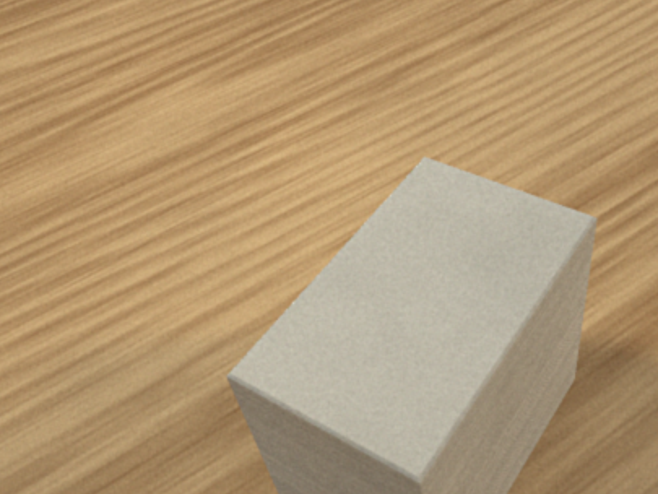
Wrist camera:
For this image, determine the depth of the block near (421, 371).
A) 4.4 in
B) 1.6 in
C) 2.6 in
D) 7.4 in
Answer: A) 4.4 in
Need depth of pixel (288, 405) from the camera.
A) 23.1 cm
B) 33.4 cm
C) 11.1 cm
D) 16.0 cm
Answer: C) 11.1 cm
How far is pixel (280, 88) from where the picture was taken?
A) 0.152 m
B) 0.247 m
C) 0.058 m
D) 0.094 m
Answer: B) 0.247 m
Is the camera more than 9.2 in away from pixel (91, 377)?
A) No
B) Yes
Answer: A) No
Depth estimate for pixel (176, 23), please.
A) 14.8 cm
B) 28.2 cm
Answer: B) 28.2 cm
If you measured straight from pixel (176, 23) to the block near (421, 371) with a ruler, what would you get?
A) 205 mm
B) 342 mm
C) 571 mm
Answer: A) 205 mm
